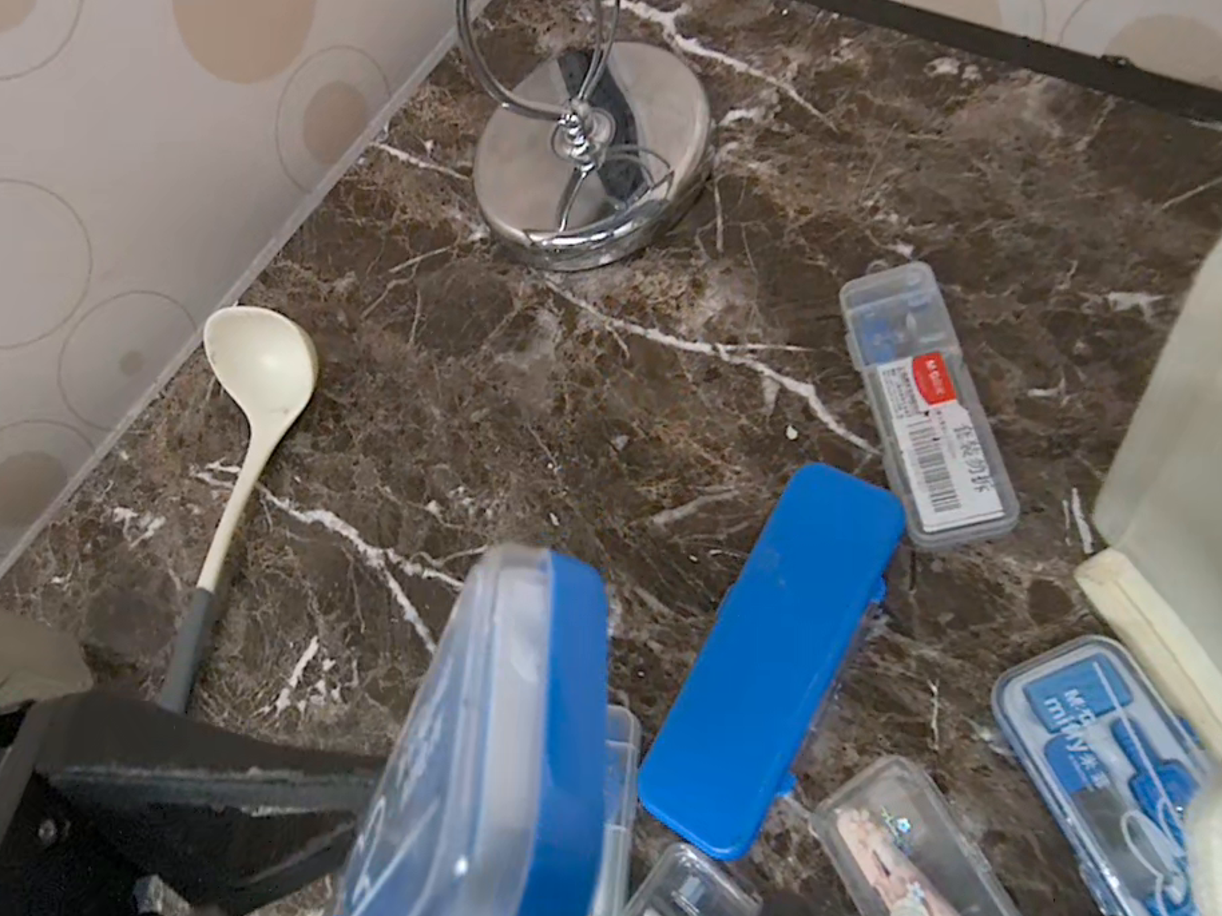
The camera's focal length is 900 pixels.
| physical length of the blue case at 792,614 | 15.7 cm |
